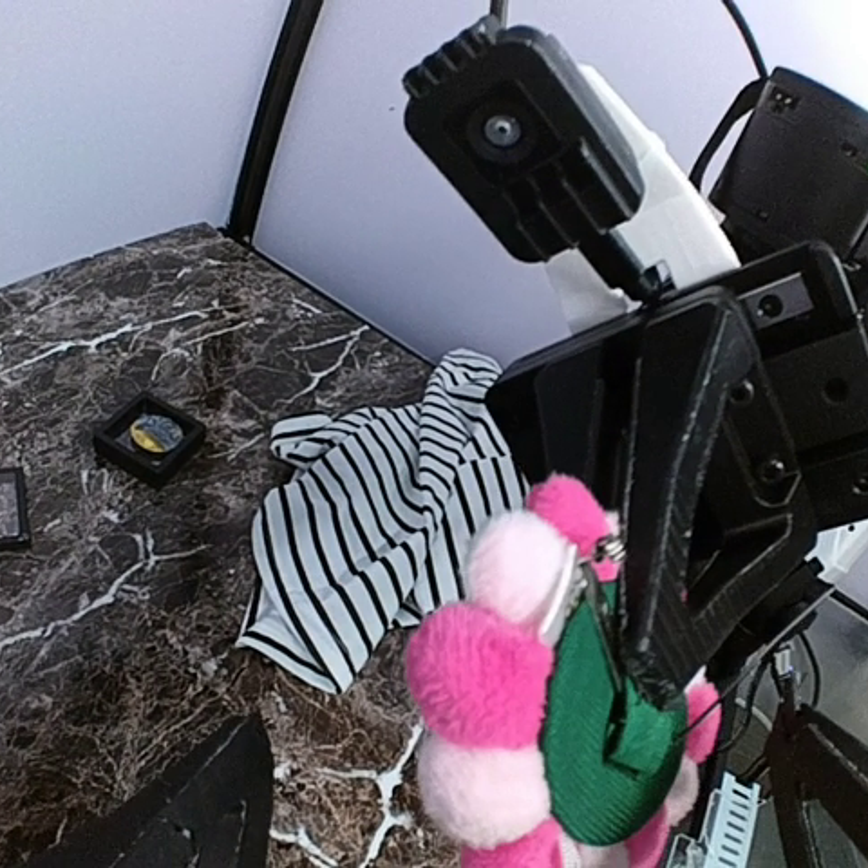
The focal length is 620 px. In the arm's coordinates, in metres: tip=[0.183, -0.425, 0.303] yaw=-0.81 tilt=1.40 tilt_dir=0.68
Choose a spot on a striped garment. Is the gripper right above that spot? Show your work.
Striped garment: at (362, 541)
Going straight down, the gripper lands at: (513, 758)
Offset right in the image ≈ -0.011 m
Offset up in the image ≈ 0.273 m
Image right, in the arm's axes = (cos(yaw), sin(yaw)) = (cos(-0.81), sin(-0.81)) = (0.689, -0.724)
Image up, in the arm's axes = (-sin(yaw), cos(yaw)) = (0.724, 0.689)
Move = offset right · image right + offset up · image up = -0.011 · (0.689, -0.724) + 0.273 · (0.724, 0.689) = (0.190, 0.196) m
Goal = tip + move = (0.183, -0.425) + (0.190, 0.196) = (0.373, -0.229) m
Distance to move = √(0.190² + 0.196²) = 0.273 m
Lined up (within 0.02 m)? 0.273 ≥ 0.02, so no
